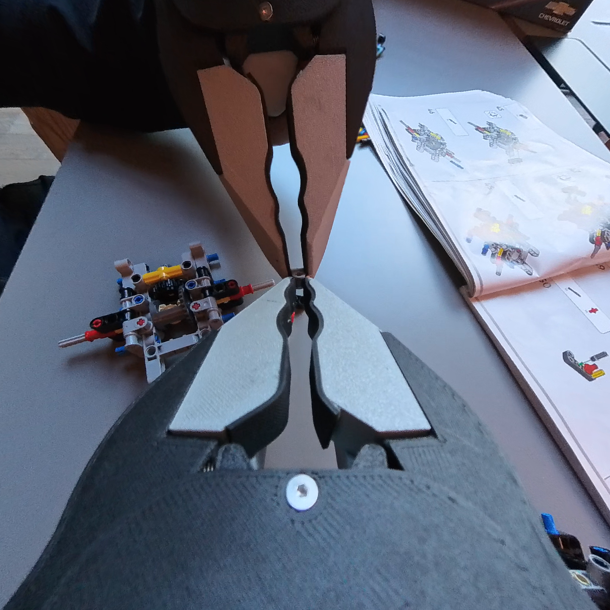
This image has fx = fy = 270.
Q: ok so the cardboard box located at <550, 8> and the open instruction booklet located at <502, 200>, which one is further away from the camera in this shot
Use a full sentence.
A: When the cardboard box located at <550, 8> and the open instruction booklet located at <502, 200> are compared by camera distance, the farther is the cardboard box.
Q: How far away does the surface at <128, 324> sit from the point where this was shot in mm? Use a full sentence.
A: Relative to the camera, the surface at <128, 324> sits at a depth of 157 mm.
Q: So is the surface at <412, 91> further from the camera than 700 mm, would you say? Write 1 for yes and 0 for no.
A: 0
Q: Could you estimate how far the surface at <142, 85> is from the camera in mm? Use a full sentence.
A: From the lens, the surface at <142, 85> is about 226 mm away.
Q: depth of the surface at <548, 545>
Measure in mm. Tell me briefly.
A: The surface at <548, 545> is at a depth of 47 mm.
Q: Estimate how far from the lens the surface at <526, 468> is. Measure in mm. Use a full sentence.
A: From where the picture was taken, the surface at <526, 468> is about 165 mm away.
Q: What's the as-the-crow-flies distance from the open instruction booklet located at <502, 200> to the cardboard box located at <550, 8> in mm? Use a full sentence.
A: The estimated distance from the cardboard box located at <550, 8> to the open instruction booklet located at <502, 200> is 480 mm.
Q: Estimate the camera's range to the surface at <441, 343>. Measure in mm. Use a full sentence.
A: In this image, the depth of the surface at <441, 343> is roughly 197 mm.
